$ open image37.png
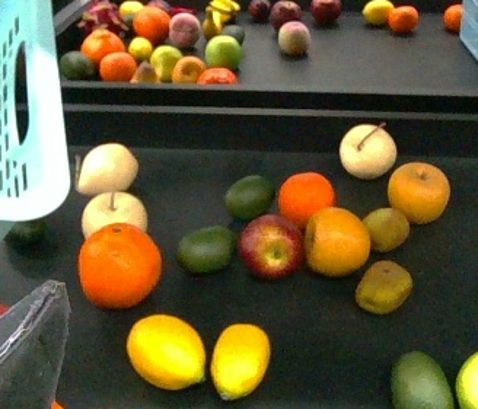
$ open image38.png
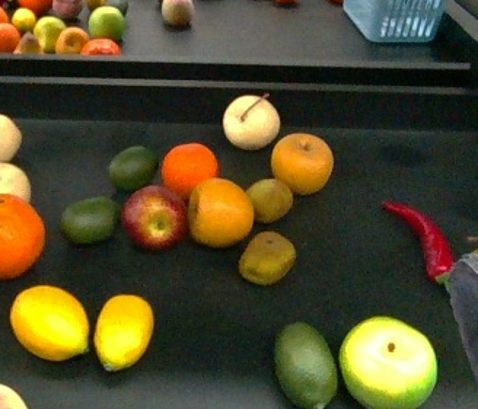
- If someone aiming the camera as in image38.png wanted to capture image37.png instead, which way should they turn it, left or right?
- left
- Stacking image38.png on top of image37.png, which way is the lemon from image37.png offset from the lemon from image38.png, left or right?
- right
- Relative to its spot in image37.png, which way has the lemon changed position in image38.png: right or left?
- left
